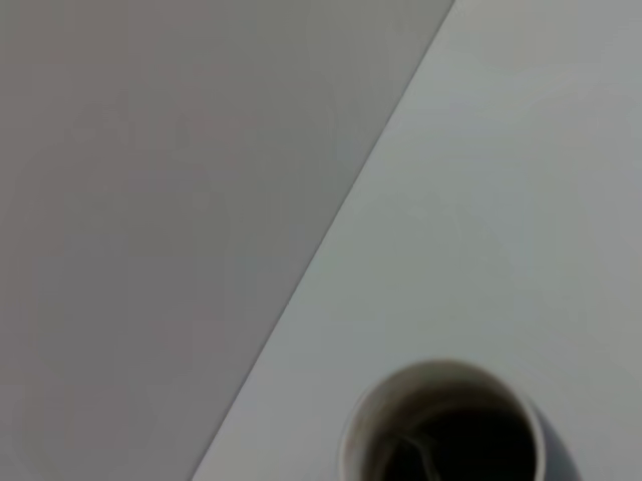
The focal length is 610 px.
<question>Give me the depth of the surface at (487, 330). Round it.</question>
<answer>0.35 meters</answer>
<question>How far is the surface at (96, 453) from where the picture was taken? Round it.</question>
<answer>0.33 meters</answer>
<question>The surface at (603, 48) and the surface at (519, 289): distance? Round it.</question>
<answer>0.19 meters</answer>
